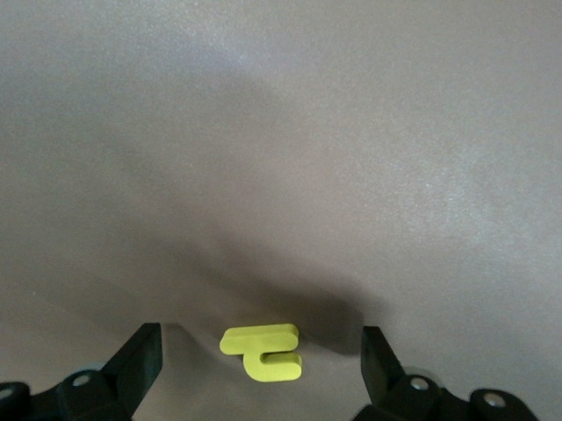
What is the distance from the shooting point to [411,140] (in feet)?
0.438

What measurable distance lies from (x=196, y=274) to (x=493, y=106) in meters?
0.138

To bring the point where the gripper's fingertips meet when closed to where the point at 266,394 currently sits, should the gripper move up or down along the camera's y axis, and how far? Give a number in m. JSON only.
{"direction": "down", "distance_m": 0.022}

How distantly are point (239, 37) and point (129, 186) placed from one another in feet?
0.242

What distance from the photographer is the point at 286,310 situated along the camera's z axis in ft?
0.489

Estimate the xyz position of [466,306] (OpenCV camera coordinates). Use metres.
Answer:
(0.079, 0.040, 0.147)

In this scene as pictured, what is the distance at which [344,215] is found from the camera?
0.140 meters

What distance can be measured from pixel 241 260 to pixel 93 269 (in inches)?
2.57

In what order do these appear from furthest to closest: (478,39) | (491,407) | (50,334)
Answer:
(50,334) → (478,39) → (491,407)

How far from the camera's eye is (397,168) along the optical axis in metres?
0.136

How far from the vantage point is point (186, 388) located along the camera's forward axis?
0.519 feet

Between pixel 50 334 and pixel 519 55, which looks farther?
pixel 50 334

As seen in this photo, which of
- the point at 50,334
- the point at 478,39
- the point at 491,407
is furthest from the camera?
the point at 50,334

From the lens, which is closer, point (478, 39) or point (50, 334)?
point (478, 39)

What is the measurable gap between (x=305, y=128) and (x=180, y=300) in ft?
0.299

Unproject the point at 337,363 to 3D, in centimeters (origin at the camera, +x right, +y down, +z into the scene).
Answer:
(2.4, 6.8, 15.4)

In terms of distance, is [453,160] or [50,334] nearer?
[453,160]

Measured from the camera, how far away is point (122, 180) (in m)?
0.140

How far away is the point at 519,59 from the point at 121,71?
5.97 inches

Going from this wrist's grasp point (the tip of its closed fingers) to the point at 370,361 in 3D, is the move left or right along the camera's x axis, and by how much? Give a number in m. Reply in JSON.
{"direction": "right", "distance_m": 0.044}

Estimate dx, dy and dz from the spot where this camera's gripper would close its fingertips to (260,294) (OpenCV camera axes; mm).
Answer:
(0, -27, -16)

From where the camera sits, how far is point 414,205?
0.139 metres

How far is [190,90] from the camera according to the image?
13.2 centimetres

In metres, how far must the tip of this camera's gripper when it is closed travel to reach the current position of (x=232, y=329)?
0.022

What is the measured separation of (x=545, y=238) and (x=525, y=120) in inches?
1.94

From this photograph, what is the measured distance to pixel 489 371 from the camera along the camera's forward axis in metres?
0.152

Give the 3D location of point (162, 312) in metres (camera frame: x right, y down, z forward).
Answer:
(-0.054, 0.044, 0.151)
